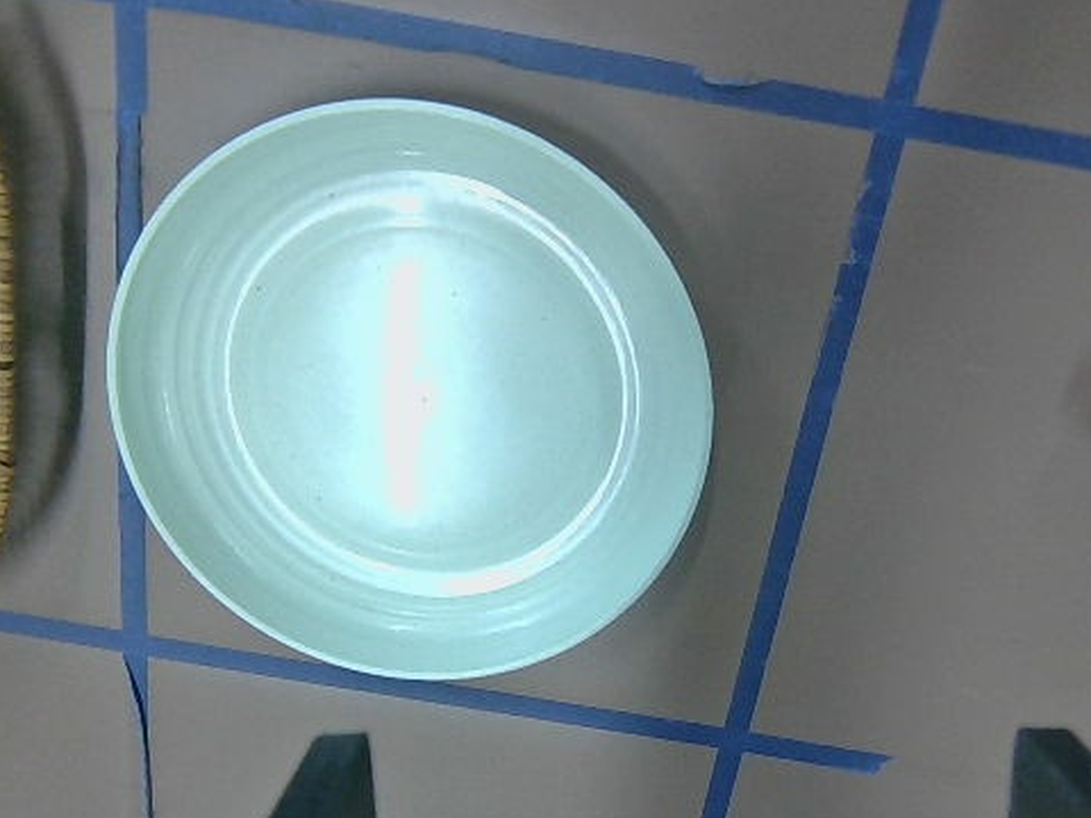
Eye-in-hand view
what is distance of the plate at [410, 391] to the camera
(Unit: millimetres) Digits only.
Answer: 366
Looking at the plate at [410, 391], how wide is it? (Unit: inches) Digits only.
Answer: 7.8
